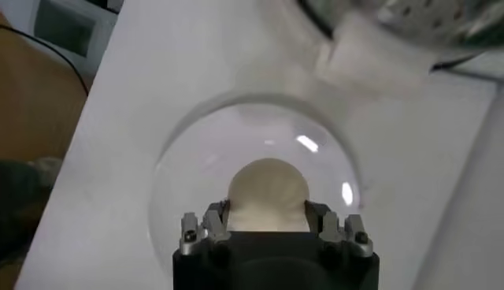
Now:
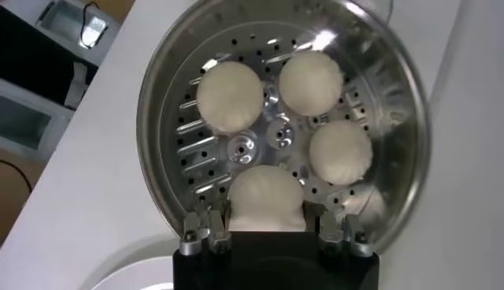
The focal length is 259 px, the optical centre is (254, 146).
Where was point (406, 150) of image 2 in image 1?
out of view
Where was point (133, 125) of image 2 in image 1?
out of view
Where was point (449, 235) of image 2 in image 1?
out of view
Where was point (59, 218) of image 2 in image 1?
[139, 69]
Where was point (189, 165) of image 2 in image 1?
out of view
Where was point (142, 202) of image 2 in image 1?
[223, 54]
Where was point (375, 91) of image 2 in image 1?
out of view
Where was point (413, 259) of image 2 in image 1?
out of view
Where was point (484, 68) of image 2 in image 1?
out of view
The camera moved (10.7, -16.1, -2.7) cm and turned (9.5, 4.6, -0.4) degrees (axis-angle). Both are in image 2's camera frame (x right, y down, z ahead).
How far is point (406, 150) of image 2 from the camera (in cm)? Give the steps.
Same point in image 1: out of view, so can't triangulate
Depth ~ 29.7 cm
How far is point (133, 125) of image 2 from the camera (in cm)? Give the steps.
Same point in image 1: out of view, so can't triangulate
Depth ~ 42.4 cm
